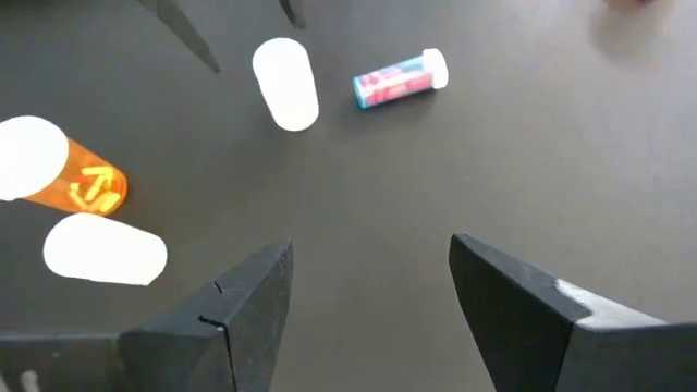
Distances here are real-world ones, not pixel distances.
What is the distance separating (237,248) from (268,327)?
0.162 metres

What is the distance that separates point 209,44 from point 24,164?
159 mm

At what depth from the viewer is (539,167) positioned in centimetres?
24.2

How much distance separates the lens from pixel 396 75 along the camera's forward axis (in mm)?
249

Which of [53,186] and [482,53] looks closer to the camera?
[53,186]

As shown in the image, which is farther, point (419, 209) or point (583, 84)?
point (583, 84)

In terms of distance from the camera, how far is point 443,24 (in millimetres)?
284

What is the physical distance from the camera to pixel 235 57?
28.2cm

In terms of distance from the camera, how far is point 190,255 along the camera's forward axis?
9.18 inches

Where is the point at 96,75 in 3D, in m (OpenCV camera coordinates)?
(-0.202, -0.096, 0.283)

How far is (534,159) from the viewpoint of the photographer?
244 mm

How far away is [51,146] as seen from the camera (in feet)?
0.629

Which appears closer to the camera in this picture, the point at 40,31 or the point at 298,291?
the point at 298,291

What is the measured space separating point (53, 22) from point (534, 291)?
0.407 meters

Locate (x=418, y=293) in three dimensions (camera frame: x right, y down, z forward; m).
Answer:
(0.045, 0.061, 0.219)

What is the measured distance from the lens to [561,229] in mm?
228

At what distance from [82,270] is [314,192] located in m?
0.136
